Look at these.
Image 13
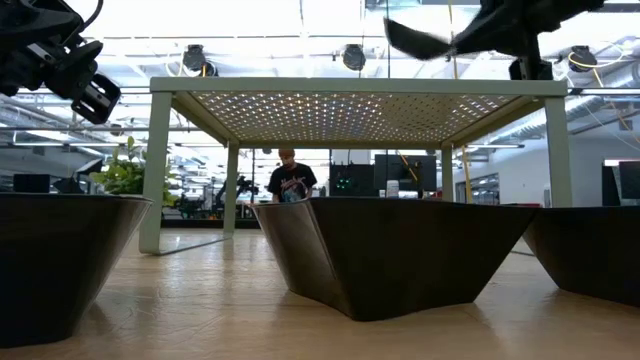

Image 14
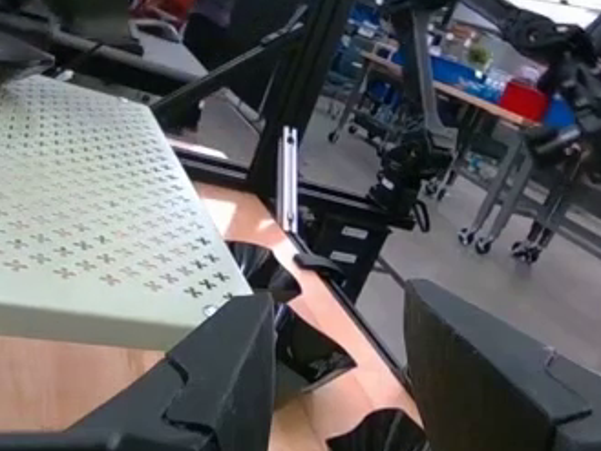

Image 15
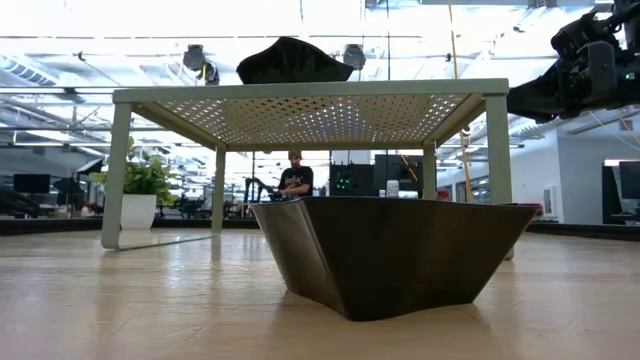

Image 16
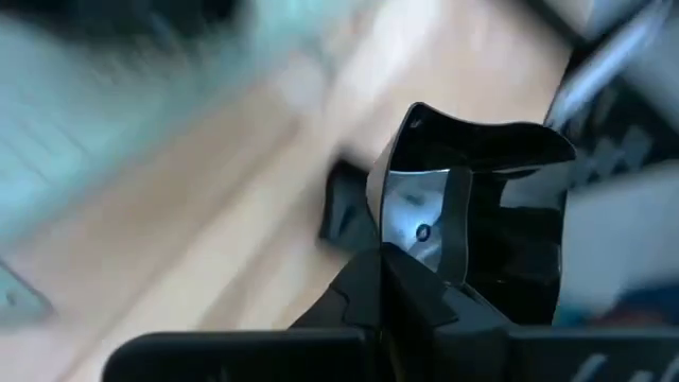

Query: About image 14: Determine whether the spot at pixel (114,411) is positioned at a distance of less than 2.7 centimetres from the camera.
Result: No.
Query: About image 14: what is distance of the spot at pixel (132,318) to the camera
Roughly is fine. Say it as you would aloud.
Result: Twenty centimetres.
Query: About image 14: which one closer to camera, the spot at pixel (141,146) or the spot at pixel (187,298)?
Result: The spot at pixel (187,298).
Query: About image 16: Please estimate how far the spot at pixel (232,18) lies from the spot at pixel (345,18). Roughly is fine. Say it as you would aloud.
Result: Twelve centimetres.
